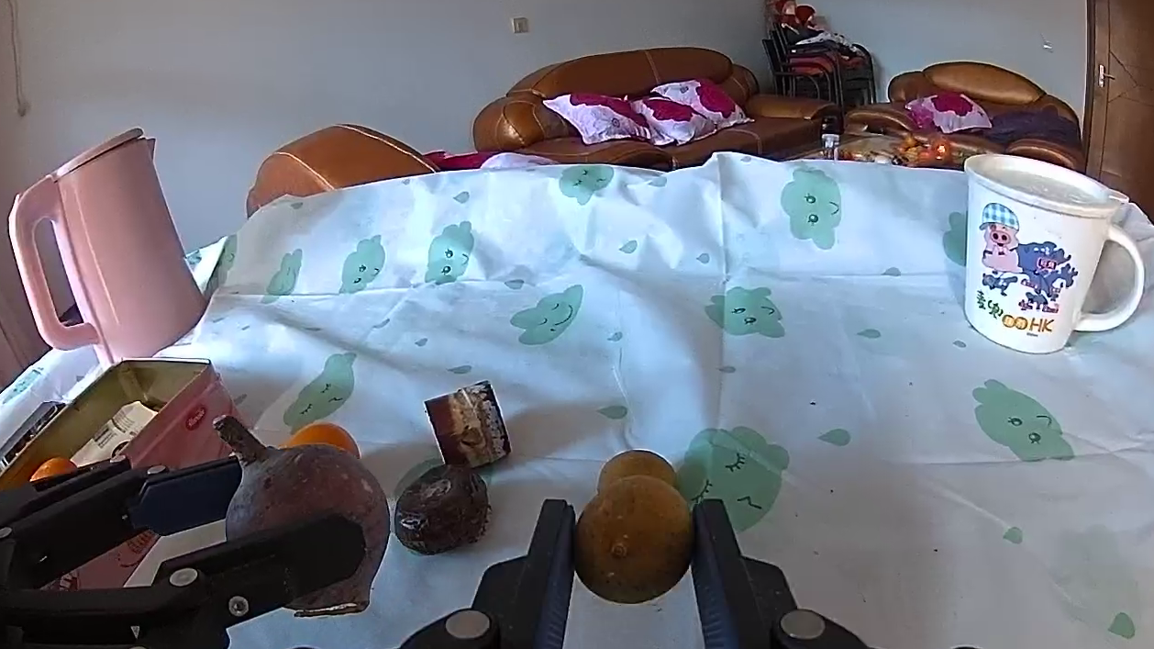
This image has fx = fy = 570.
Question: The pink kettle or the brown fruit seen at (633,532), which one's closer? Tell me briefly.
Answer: The brown fruit is nearer the lens.

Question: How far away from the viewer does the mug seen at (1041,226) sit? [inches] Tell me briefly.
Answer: That's 8.8 inches.

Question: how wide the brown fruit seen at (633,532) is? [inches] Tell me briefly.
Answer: I'd say 0.9 inches.

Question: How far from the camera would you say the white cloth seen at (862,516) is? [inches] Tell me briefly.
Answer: The depth is 7.5 inches.

